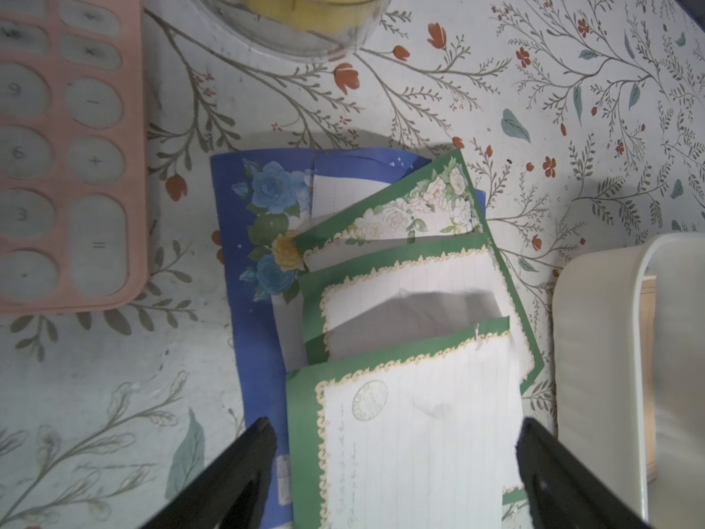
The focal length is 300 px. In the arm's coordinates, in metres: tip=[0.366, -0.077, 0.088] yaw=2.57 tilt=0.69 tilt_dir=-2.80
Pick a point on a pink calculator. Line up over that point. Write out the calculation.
Pink calculator: at (58, 136)
Going straight down, the gripper lands at: (348, 386)
Offset right in the picture ~ -0.104 m
Offset up in the picture ~ 0.094 m
Picture right, in the arm's axes = (cos(yaw), sin(yaw)) = (cos(2.57), sin(2.57)) = (-0.841, 0.541)
Picture up, in the arm's axes = (-sin(yaw), cos(yaw)) = (-0.541, -0.841)
Move = offset right * picture right + offset up * picture up = -0.104 * (-0.841, 0.541) + 0.094 * (-0.541, -0.841) = (0.037, -0.135) m
New position = tip + move = (0.366, -0.077) + (0.037, -0.135) = (0.403, -0.212) m
Length of the move = sqrt(0.037**2 + (-0.135)**2) = 0.140 m
Lined up before moving (within 0.02 m)? 0.140 >= 0.02, so no
